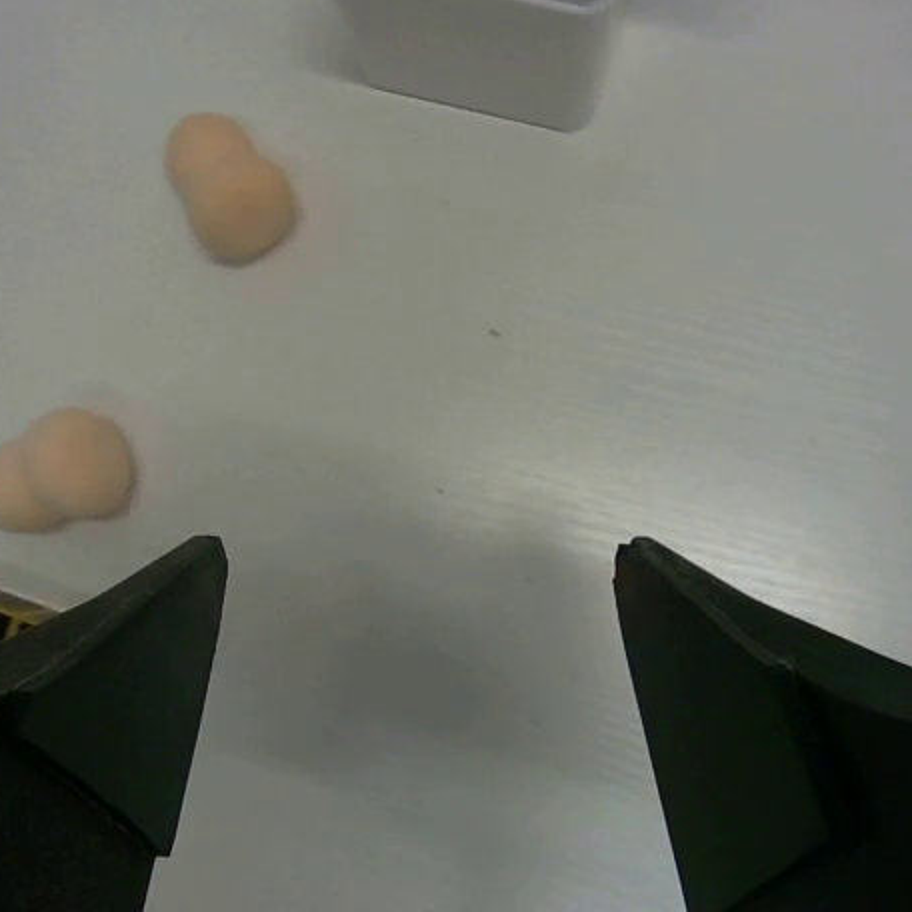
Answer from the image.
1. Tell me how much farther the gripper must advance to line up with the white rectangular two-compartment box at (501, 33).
0.175 meters forward.
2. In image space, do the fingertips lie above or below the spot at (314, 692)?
In the 2D image, the fingertips are above the spot at (314, 692).
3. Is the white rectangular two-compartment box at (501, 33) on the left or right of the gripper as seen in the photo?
Right, no doubt.
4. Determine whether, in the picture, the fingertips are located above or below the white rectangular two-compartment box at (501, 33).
In the picture, the fingertips are below the white rectangular two-compartment box at (501, 33).
